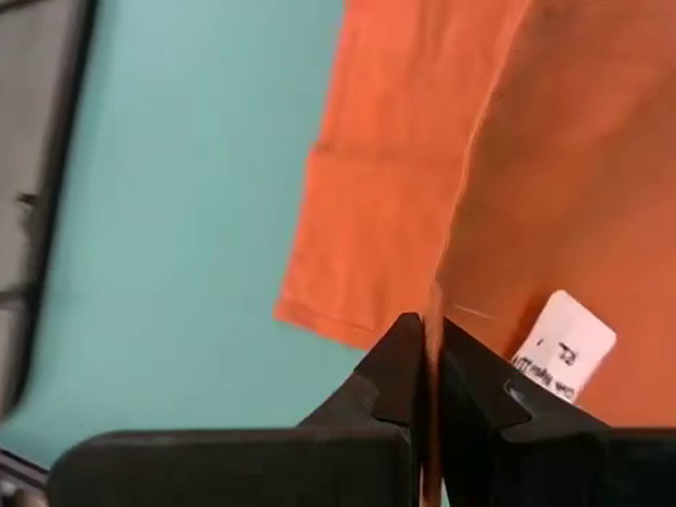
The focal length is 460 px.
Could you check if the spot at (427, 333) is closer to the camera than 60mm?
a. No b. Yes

a. No

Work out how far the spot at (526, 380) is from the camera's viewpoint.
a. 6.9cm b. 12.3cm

a. 6.9cm

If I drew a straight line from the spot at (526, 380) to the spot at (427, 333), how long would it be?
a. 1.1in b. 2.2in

a. 1.1in

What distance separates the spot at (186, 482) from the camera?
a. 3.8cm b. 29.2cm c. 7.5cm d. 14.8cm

a. 3.8cm

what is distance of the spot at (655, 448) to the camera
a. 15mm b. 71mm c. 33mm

c. 33mm

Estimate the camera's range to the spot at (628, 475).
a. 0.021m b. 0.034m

b. 0.034m

